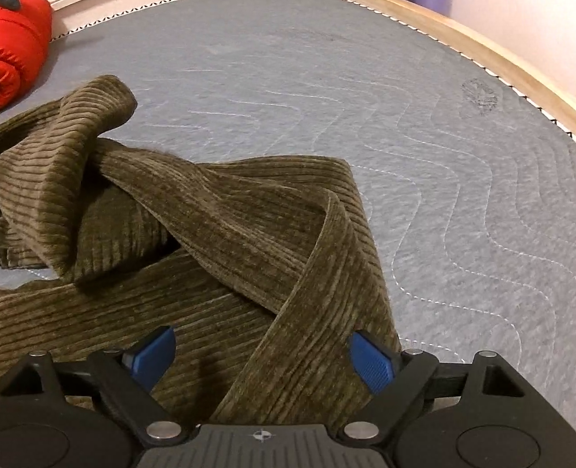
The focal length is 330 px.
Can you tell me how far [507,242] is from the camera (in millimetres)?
244

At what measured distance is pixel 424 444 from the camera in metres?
0.050

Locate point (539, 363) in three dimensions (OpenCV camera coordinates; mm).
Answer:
(182, 87, 176)

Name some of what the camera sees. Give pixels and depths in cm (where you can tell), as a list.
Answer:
- olive-green ribbed corduroy pants [186,241]
- grey-blue quilted mattress [423,142]: 33.1 cm

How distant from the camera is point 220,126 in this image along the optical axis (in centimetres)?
35.9

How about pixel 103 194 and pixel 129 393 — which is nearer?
pixel 129 393

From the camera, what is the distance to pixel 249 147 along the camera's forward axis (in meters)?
0.328

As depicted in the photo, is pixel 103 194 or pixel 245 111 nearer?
pixel 103 194

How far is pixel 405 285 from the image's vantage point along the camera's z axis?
0.731ft

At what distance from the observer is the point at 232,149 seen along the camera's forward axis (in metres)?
0.328

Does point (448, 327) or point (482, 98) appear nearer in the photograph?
point (448, 327)

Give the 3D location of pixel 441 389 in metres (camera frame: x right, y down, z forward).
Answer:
(0.044, 0.042, 0.080)

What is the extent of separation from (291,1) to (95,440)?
3.352 ft

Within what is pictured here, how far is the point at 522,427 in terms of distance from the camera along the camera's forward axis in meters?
0.048

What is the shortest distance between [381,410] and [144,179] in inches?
7.38

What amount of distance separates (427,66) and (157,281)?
520 mm

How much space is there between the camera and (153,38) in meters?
0.641

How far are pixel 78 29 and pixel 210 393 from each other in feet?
4.353
